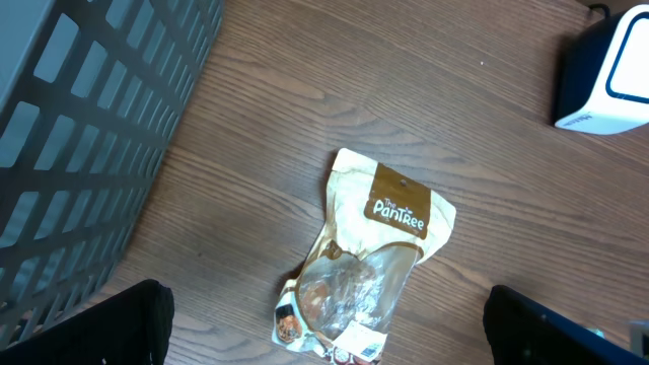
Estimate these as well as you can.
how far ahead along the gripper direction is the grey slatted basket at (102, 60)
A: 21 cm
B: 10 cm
B
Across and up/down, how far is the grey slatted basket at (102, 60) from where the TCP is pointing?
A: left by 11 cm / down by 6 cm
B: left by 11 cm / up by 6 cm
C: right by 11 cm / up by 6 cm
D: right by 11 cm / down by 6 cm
B
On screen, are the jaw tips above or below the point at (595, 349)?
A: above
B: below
A
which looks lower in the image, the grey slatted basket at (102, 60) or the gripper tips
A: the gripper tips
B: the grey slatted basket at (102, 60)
A
